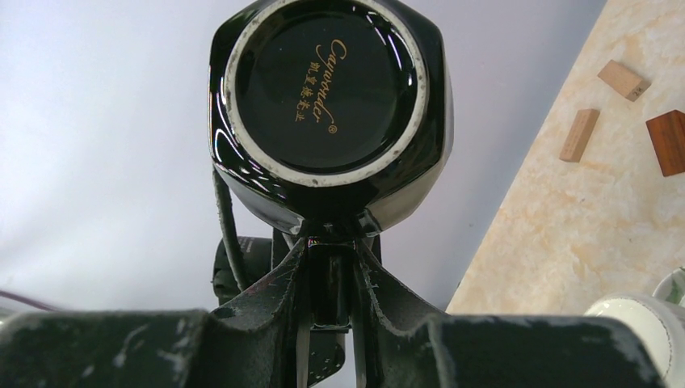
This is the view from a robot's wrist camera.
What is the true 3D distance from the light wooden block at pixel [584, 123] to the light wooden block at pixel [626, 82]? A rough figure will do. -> 7 cm.
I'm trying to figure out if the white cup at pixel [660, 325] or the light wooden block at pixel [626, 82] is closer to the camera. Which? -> The white cup.
